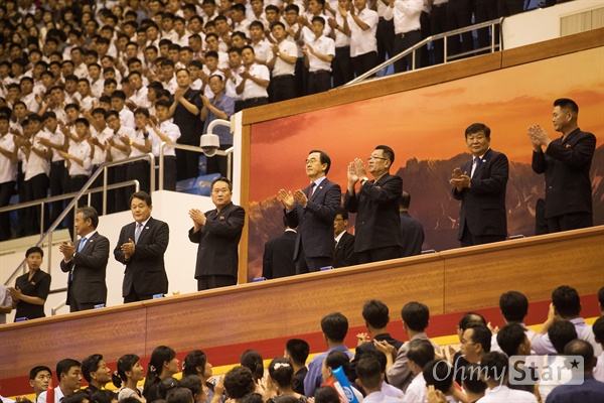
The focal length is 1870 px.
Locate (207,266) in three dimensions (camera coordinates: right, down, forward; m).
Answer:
(-0.71, 0.49, 14.22)

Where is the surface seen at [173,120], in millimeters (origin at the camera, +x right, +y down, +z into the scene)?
(-1425, -900, 20791)

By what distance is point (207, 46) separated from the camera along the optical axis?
2187 cm

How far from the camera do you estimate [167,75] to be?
21.8m

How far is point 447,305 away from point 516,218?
3010 mm

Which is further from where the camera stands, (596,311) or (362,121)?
(362,121)

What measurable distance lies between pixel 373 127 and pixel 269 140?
1.31m

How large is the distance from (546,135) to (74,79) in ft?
41.6

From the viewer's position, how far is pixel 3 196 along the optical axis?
23697 mm

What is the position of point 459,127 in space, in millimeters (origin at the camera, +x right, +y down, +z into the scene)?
(1295, -608, 15388)

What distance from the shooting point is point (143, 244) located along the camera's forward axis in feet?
48.4

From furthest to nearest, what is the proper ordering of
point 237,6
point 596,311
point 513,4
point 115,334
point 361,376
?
point 237,6, point 513,4, point 115,334, point 596,311, point 361,376

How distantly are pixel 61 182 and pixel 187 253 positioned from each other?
4.04 meters

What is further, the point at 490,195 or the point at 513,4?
the point at 513,4

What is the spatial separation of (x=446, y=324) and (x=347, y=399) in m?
2.69

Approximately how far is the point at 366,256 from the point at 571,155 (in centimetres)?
186

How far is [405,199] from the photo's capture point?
14.2 m

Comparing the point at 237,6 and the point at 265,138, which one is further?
the point at 237,6

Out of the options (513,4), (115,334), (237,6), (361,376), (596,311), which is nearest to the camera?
(361,376)

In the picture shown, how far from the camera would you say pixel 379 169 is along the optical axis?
1302 centimetres

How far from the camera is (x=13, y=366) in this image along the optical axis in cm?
1570

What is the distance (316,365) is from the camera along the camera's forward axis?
397 inches

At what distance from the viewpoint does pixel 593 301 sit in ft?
36.1
